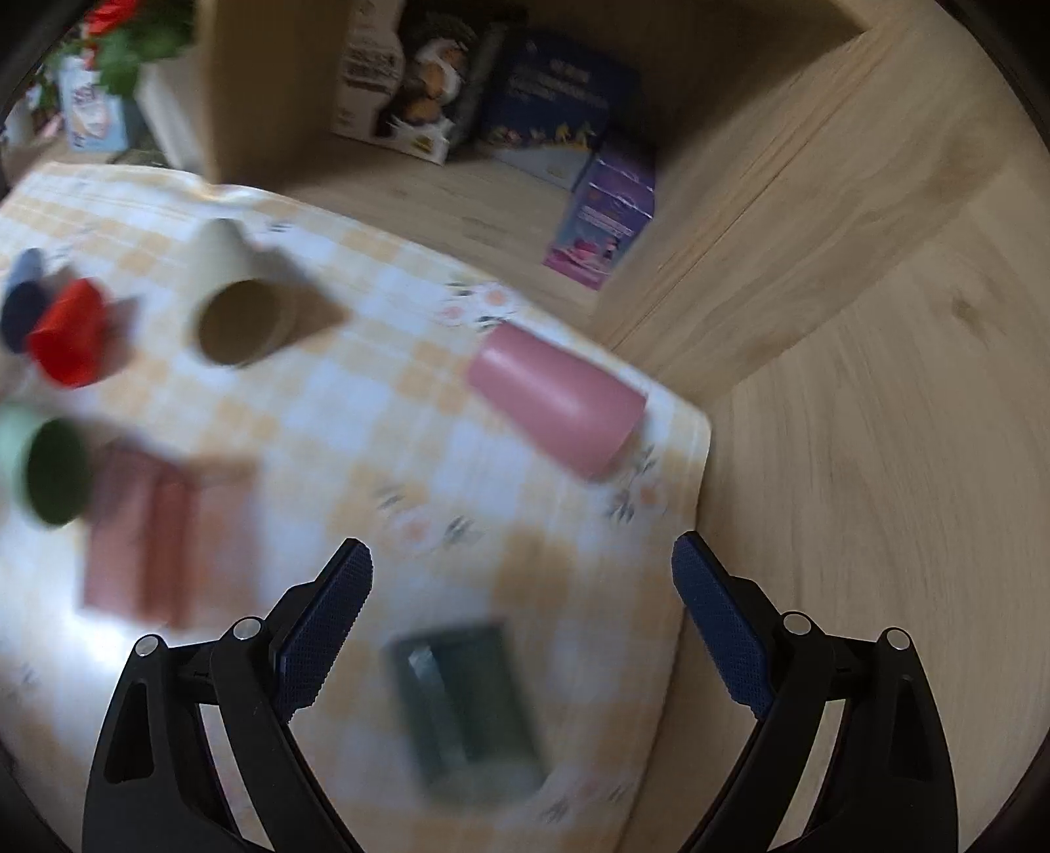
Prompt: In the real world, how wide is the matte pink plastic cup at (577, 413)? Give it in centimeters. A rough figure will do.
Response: Around 6cm.

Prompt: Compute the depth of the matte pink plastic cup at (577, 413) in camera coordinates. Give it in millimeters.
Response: Around 240mm.

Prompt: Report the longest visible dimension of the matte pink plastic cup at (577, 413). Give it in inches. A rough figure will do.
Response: Around 4in.

